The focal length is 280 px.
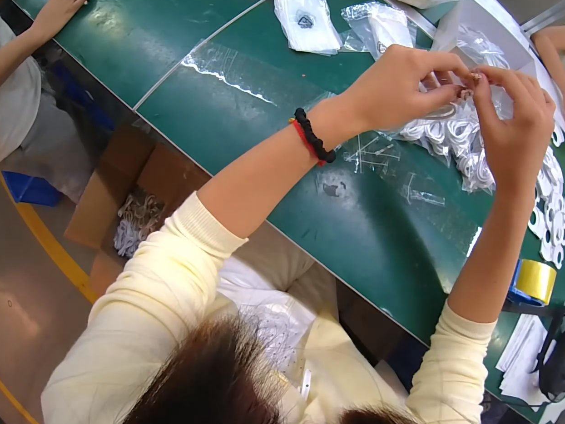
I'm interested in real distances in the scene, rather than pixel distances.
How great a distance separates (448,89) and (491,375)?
1.738 ft

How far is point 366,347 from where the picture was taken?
111.9 cm

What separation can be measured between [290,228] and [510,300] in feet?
1.38

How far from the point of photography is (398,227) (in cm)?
35.0

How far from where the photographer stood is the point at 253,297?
47.5 cm

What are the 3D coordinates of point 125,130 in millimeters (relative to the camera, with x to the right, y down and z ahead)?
(-476, -251, 722)

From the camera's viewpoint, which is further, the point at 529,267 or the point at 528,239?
the point at 528,239

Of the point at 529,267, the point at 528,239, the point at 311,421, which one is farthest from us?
the point at 528,239

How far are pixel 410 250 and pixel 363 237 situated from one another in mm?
72

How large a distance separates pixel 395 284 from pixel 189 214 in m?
0.27

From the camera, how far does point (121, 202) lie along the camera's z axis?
32.88 inches

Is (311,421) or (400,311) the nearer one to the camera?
(311,421)

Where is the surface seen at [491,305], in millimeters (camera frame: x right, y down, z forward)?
(244, 107, 245)

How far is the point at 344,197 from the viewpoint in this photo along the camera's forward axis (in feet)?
1.12

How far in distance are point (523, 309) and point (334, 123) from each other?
50.8 centimetres

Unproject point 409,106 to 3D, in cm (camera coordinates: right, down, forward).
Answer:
(10.7, -9.3, 21.1)

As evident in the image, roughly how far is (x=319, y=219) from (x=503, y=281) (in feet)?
0.77

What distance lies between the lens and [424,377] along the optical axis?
0.862 feet

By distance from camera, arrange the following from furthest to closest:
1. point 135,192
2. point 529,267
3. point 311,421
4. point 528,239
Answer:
point 135,192, point 528,239, point 529,267, point 311,421

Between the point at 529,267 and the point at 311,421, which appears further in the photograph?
the point at 529,267

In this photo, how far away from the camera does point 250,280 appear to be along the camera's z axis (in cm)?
48.5

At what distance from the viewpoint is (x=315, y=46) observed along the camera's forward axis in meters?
0.34

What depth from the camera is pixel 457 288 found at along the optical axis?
0.950ft
